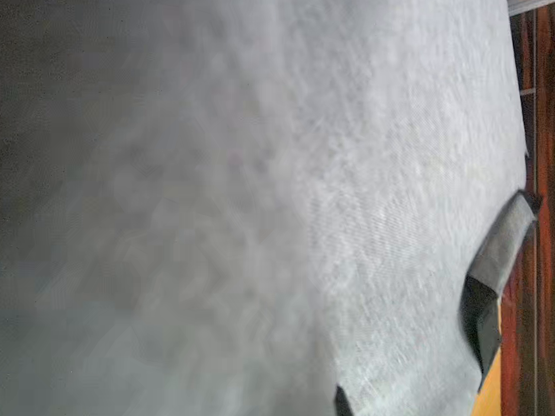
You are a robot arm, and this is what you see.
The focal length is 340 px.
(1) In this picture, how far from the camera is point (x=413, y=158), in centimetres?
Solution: Approximately 13.5 centimetres.
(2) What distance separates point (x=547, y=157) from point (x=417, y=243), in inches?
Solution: Approximately 18.1 inches.
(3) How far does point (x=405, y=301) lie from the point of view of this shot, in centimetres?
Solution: Approximately 12.6 centimetres.
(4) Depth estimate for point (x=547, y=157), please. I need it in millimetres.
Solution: Approximately 453 millimetres.
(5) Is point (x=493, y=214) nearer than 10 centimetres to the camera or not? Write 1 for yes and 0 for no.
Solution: 0
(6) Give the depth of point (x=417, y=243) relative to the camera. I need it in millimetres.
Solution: Approximately 135 millimetres.
